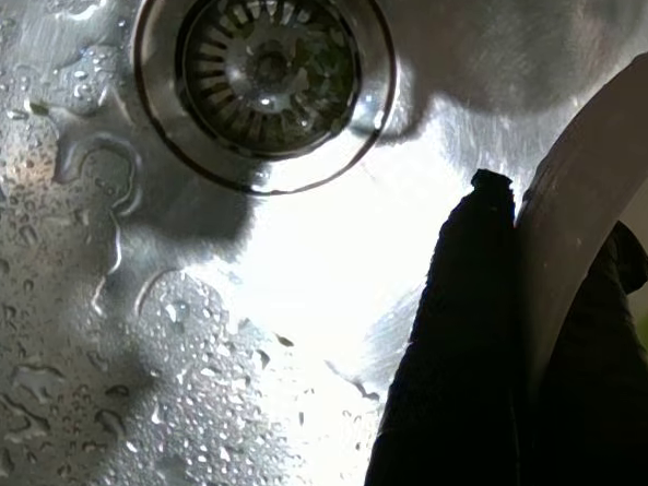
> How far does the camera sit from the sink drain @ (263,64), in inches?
13.8 inches.
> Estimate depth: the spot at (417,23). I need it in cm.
34.8 centimetres.
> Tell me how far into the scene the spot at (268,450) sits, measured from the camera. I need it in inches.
16.5 inches.
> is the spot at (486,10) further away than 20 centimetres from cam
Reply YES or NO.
YES.
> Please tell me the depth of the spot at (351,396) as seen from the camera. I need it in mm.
413 millimetres.
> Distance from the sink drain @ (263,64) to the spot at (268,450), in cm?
21.6 centimetres.
